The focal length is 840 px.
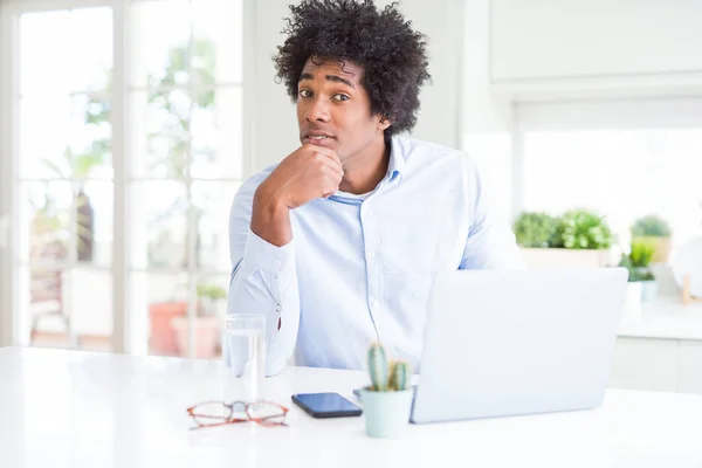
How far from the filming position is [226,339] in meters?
1.31

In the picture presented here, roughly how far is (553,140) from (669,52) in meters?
0.75

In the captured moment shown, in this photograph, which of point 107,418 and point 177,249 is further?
point 177,249

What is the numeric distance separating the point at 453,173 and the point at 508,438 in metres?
0.99

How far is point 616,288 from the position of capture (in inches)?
54.2

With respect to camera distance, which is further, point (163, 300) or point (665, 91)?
point (163, 300)

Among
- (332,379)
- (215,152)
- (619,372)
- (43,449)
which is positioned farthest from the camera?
(215,152)

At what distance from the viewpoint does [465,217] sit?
6.78ft

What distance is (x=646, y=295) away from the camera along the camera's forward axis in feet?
10.4

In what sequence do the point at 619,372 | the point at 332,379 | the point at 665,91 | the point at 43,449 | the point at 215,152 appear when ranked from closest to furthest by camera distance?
1. the point at 43,449
2. the point at 332,379
3. the point at 619,372
4. the point at 665,91
5. the point at 215,152

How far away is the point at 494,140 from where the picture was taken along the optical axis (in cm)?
323

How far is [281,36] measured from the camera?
3.29 metres

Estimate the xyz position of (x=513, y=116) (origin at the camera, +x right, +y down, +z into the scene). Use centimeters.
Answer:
(68, -49, 350)

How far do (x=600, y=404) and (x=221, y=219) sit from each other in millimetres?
2589

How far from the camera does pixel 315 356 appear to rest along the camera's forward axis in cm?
195

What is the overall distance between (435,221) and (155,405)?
894mm

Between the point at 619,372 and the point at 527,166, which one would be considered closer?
the point at 619,372

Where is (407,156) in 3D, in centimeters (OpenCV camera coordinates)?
(15, -20, 216)

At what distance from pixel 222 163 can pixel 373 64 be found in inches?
115

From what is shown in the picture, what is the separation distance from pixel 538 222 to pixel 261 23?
4.41ft

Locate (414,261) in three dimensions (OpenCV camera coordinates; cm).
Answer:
(15, 7, 200)

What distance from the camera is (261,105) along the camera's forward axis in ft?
11.0

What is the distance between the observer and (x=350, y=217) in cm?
202
